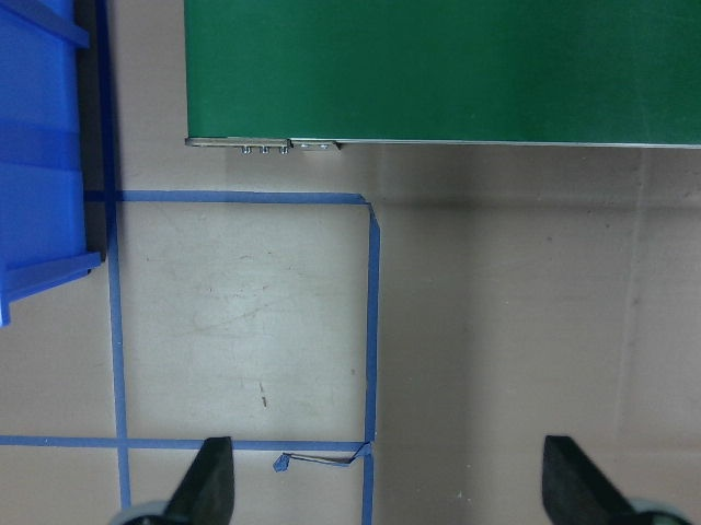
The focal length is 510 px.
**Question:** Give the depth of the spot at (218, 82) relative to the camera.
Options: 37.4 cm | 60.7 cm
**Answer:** 37.4 cm

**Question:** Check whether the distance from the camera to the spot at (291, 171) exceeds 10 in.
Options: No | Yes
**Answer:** Yes

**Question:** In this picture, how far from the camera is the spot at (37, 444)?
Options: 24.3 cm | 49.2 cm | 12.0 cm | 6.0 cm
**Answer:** 49.2 cm

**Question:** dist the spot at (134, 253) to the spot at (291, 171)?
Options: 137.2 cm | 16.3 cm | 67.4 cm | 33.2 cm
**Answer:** 16.3 cm

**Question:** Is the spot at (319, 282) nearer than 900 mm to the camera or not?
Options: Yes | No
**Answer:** Yes

